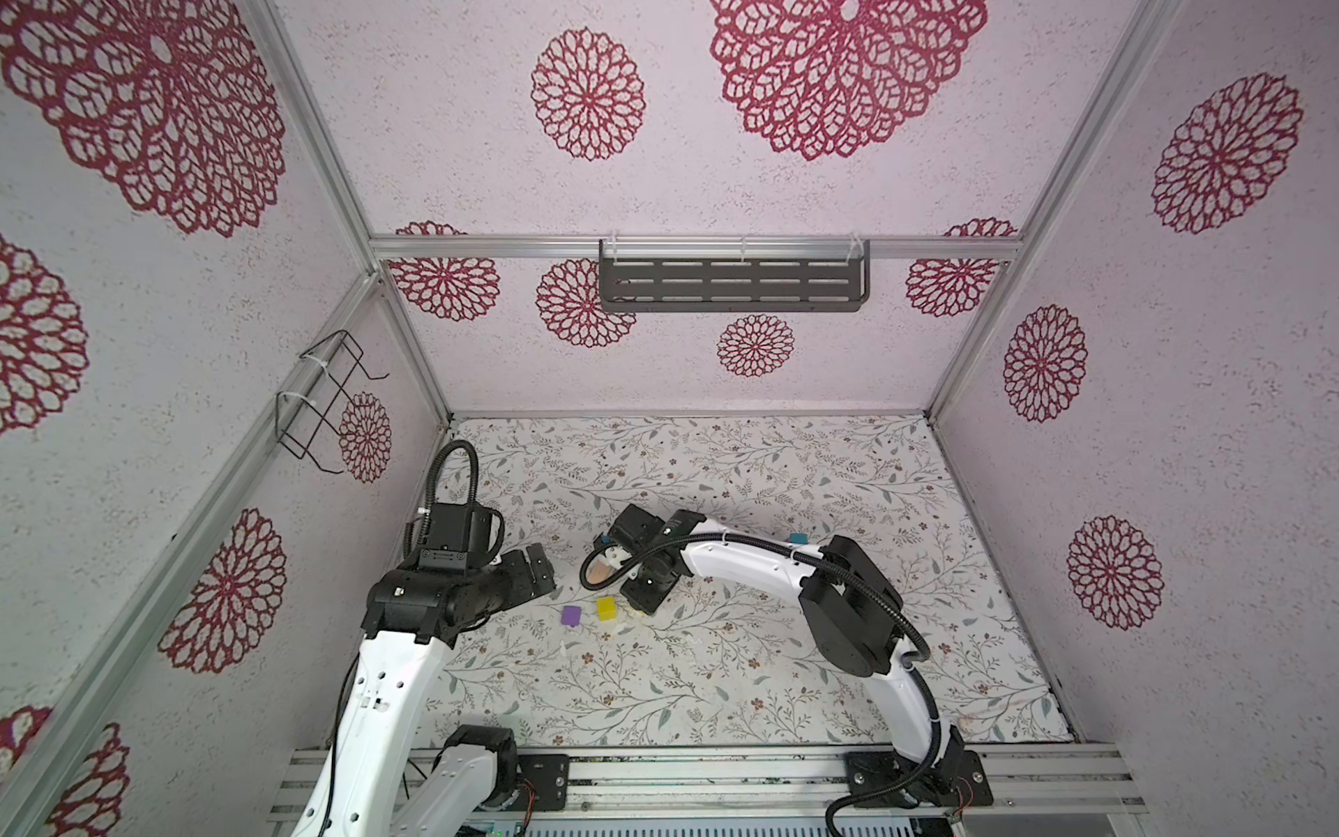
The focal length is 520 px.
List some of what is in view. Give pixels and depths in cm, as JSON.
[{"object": "yellow-green wood cube", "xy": [607, 609], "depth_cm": 91.9}, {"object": "aluminium base rail", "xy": [563, 784], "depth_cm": 74.7}]
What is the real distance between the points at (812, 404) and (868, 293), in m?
0.382
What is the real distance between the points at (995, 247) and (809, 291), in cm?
35.0
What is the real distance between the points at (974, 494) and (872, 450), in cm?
23.6
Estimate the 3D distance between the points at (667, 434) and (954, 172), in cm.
72.5
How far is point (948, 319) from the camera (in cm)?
109.9
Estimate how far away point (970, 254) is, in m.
0.973
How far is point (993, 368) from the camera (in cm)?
108.0
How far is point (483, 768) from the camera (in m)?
0.623
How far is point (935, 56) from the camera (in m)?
0.752
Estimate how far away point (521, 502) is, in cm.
108.2
